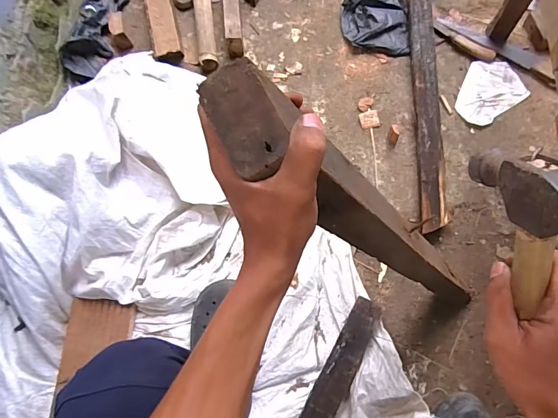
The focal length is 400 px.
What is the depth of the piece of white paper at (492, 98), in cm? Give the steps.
Opposite edges: (456, 112), (513, 70)
True size ≈ 18.7 cm
Apparent size = √((513 − 456)² + (112 − 70)²) = 71 px
Depth = focal length × true size ÷ apparent size = 400 × 18.7 ÷ 71 = 105.4 cm
